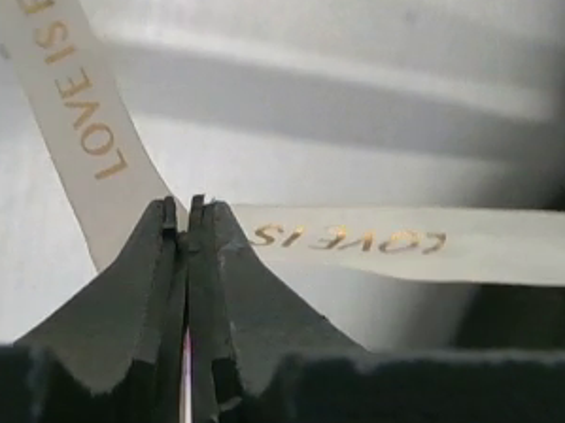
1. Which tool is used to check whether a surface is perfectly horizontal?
A spirit level
2. Need depth of the spot at (503, 38) from the camera. Tell me briefly.
Estimated at 28.2 centimeters.
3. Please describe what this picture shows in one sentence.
A dark two-fingered gripper is positioned at a pale ribbon with gold lettering, which extends to the upper left and to the right over a whitish surface.
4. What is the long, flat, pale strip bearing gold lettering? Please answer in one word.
Ribbon
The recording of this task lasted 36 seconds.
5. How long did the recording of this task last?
36 seconds
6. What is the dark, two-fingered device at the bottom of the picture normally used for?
It is normally used for grasping and holding objects.
7. closer one? the spot at (172, 76) / the spot at (252, 291)
Tell me briefly.
The spot at (252, 291), by the look of it.
8. What is the depth value of the ribbon located at (46, 23)? Tell me briefly.
21.4 centimeters or so.
